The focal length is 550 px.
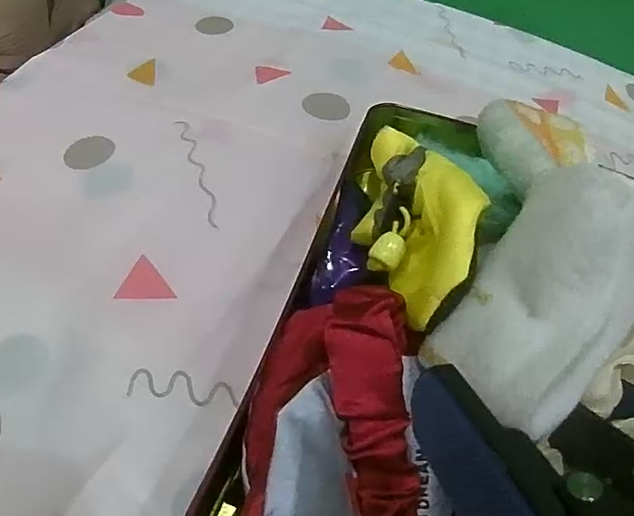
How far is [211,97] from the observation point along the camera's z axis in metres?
0.352

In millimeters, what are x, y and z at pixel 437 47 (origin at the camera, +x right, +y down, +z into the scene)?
(106, -170, 431)

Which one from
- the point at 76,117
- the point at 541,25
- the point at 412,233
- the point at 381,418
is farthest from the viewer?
the point at 541,25

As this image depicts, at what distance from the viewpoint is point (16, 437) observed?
192 mm

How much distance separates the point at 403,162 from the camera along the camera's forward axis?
0.210 metres

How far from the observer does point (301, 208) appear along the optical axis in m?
0.293

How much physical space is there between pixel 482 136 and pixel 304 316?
0.127 metres

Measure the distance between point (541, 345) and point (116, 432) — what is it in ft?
0.523

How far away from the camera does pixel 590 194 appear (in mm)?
145

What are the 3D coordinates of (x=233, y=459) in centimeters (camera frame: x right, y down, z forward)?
(-2.4, 6.5, 16.7)

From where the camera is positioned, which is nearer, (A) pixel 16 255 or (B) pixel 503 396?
(B) pixel 503 396

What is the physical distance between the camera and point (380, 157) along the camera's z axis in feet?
0.731

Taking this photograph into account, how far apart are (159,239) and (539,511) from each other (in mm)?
231

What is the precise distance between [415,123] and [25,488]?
9.91 inches

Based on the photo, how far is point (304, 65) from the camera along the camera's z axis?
0.387m

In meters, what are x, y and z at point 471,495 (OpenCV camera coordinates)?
(0.030, 0.043, 0.092)

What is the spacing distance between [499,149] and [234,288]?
0.446 feet

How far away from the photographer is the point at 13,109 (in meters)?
0.328

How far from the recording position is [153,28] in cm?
41.1

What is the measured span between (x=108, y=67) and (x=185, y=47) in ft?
0.205

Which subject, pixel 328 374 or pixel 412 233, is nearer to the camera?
pixel 328 374

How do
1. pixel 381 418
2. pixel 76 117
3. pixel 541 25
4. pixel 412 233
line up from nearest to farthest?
pixel 381 418 → pixel 412 233 → pixel 76 117 → pixel 541 25

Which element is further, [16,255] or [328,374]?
[16,255]
